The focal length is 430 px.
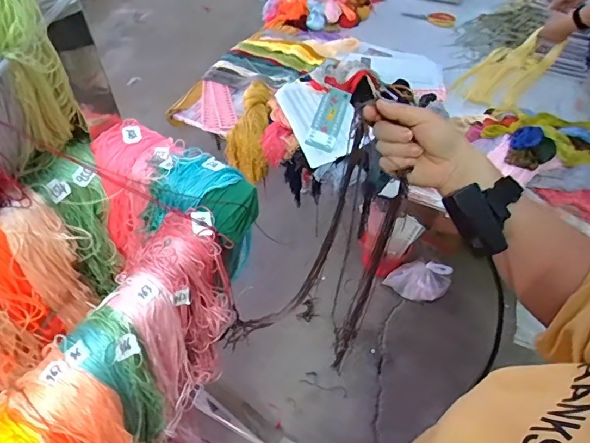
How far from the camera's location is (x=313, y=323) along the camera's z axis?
64.28 inches

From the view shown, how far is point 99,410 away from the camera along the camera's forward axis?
38.5 cm

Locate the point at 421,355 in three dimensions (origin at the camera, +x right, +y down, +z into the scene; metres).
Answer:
(0.456, 0.482, 1.560)

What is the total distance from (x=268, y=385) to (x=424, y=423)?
510mm

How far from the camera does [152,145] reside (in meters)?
0.536

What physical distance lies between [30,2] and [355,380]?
135.1cm

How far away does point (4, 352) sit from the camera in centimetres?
47.3

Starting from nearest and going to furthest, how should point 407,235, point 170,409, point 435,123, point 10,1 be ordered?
point 10,1
point 435,123
point 170,409
point 407,235

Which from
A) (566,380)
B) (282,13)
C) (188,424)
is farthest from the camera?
(282,13)

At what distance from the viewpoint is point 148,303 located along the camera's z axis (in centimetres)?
42.3

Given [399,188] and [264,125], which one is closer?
[399,188]

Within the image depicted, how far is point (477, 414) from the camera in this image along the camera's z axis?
0.961 feet

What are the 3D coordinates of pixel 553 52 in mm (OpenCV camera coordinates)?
(906, -591, 1519)

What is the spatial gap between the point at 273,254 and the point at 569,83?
4.438 feet

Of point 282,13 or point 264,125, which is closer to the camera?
point 264,125

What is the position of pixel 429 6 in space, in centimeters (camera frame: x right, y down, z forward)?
(66.1, -105.4, 212.6)

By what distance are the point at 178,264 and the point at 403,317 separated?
4.466 ft

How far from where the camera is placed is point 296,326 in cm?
160.3

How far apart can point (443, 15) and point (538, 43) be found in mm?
700

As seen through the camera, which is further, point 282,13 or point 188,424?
point 282,13

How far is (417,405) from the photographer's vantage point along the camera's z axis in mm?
1403

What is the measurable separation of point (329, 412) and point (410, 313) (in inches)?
19.98

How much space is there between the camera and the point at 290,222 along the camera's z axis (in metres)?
2.018
